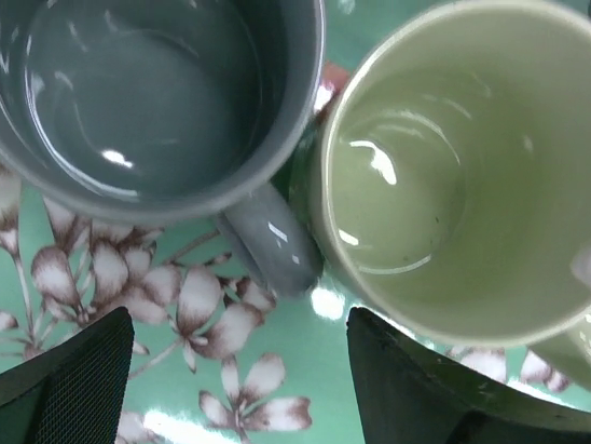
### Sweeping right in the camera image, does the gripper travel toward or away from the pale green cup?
Toward

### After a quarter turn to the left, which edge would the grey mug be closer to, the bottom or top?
Bottom

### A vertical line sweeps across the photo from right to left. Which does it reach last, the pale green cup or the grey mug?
The grey mug

